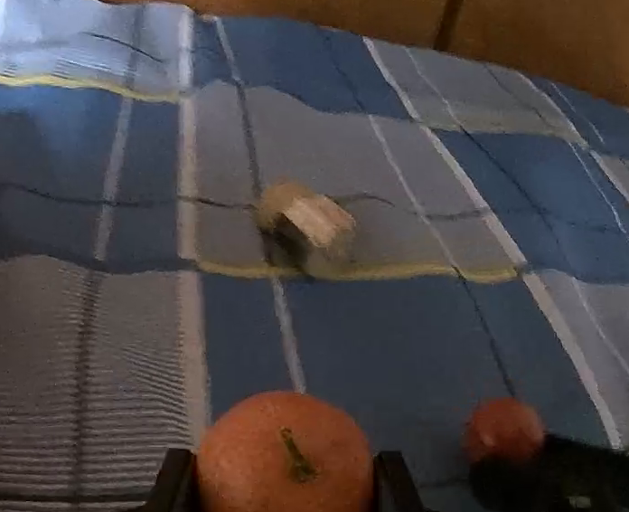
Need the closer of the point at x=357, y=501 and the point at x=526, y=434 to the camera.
The point at x=357, y=501

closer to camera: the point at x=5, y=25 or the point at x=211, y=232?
The point at x=211, y=232

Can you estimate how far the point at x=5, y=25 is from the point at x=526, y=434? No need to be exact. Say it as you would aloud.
Forty-five centimetres

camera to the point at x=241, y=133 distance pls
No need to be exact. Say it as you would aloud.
Thirty-one centimetres

